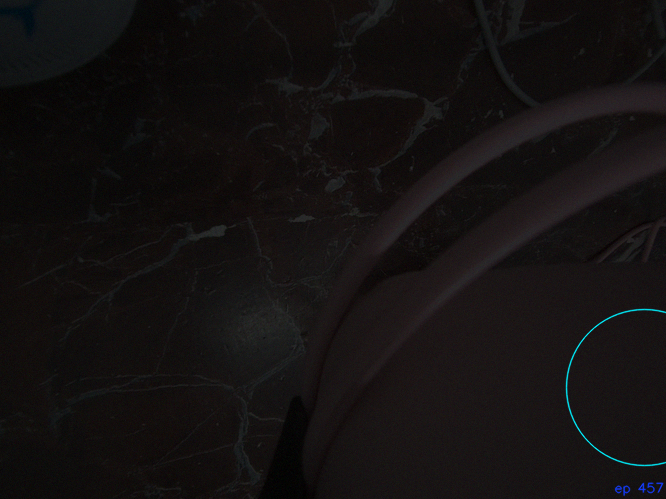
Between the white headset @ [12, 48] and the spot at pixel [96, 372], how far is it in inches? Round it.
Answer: Around 6 inches
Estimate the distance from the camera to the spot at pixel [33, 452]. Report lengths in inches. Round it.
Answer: Around 6 inches
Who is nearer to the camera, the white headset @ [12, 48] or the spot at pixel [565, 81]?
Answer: The white headset @ [12, 48]
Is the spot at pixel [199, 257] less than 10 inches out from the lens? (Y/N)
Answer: Y
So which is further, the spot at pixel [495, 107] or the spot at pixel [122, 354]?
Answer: The spot at pixel [495, 107]
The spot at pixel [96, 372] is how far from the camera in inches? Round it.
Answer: Around 6 inches
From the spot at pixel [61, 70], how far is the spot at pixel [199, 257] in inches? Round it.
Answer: Around 4 inches
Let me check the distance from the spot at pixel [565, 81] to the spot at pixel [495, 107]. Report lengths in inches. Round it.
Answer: Around 2 inches
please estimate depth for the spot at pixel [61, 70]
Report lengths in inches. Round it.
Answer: Around 4 inches
